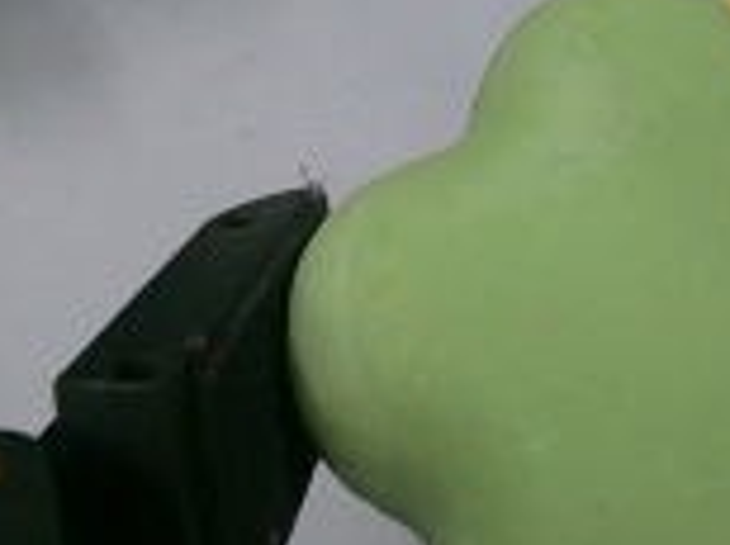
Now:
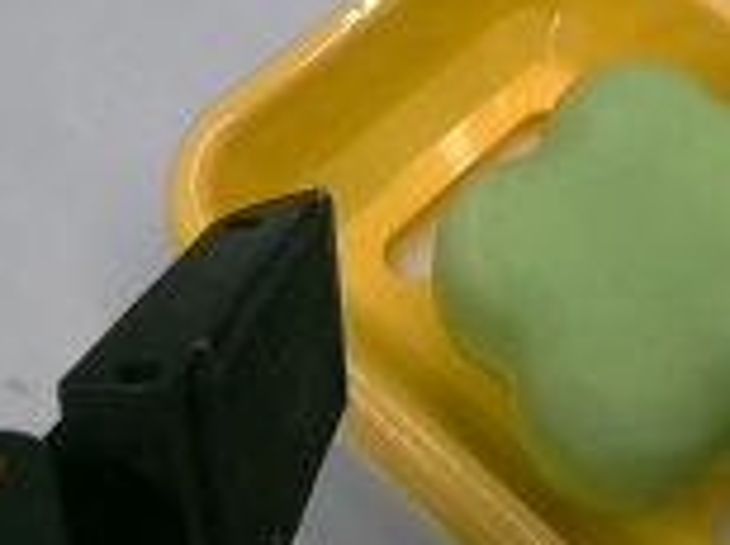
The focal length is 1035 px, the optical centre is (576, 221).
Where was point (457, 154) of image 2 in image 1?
out of view
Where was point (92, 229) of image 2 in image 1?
hidden
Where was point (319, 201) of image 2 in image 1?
on the gripper
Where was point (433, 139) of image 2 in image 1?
out of view
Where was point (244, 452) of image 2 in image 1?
on the gripper
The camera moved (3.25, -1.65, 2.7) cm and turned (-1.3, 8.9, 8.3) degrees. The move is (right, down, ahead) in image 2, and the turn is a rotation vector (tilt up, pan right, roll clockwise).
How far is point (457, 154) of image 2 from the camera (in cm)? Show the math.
Match in image 1: out of view, so can't triangulate
Depth by eye ≈ 18.3 cm
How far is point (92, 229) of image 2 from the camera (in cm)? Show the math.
Match in image 1: hidden, so can't triangulate
Depth by eye ≈ 18.5 cm
